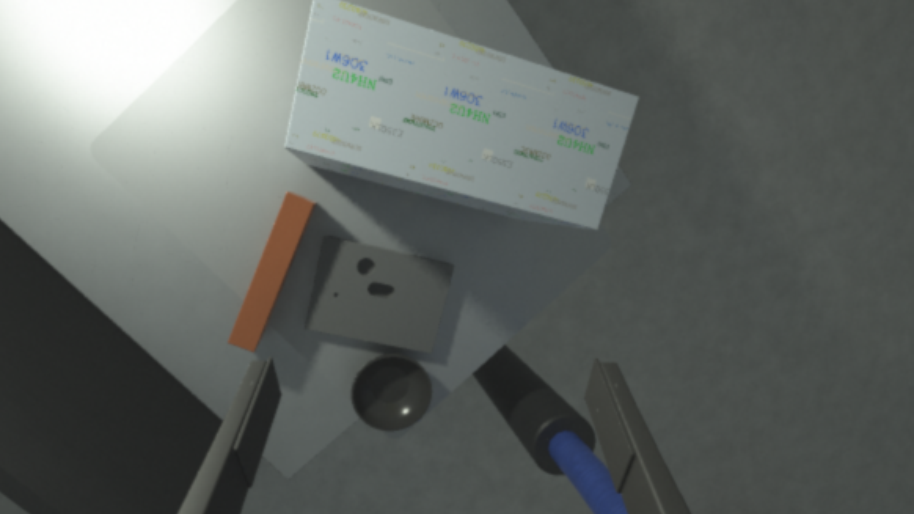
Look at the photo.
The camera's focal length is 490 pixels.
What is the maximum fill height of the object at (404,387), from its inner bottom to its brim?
2.8 cm
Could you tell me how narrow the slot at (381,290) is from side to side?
1.7 cm
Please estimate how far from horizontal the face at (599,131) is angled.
0 degrees
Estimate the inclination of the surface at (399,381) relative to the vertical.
89 degrees
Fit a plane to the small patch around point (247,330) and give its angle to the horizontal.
0 degrees
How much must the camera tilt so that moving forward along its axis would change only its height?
15 degrees
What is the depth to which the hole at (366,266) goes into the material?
1.3 cm
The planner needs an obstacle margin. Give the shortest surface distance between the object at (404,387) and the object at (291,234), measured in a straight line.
11.7 cm
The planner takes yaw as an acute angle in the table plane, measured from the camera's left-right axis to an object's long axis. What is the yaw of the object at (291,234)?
65 degrees
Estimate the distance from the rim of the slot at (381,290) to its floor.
1.9 cm
